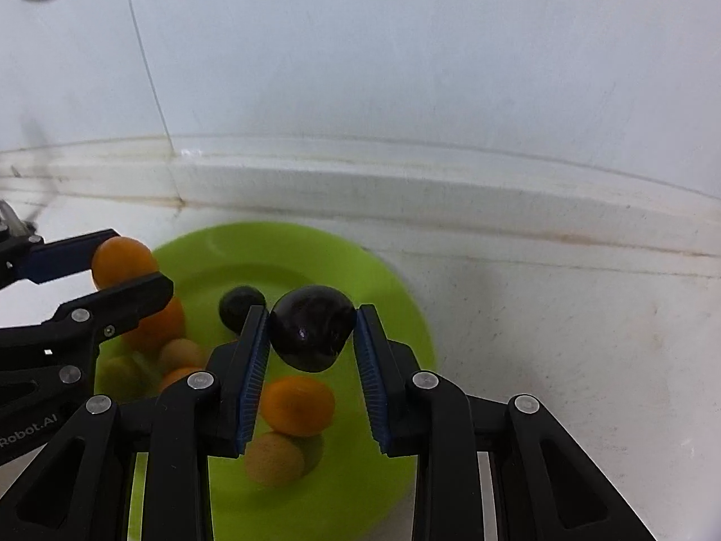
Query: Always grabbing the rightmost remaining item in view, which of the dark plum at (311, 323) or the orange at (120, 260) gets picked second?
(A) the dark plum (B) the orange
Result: (B)
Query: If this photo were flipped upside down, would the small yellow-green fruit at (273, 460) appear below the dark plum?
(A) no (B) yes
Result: (A)
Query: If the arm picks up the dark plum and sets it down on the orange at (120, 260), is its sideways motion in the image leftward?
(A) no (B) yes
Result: (B)
